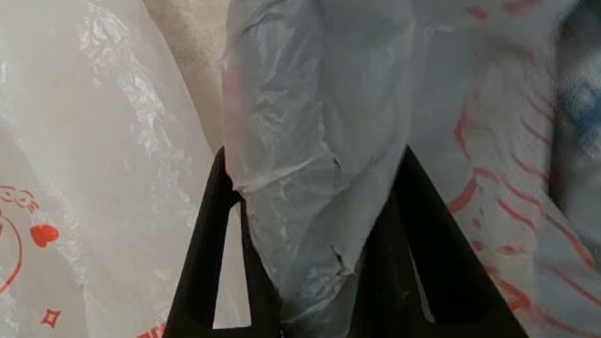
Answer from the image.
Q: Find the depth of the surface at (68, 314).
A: About 32 centimeters from the camera.
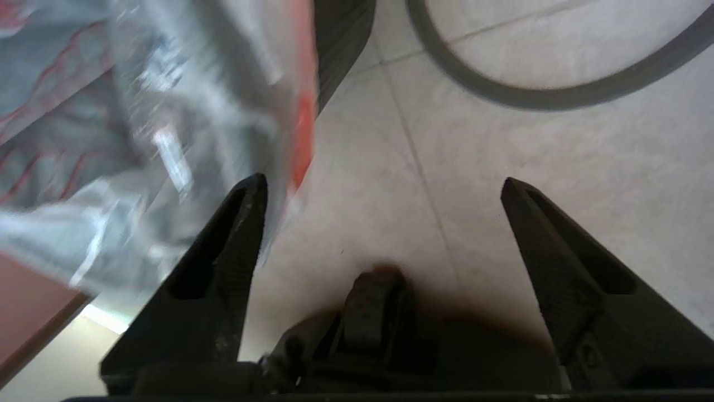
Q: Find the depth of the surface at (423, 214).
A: About 46 centimeters from the camera.
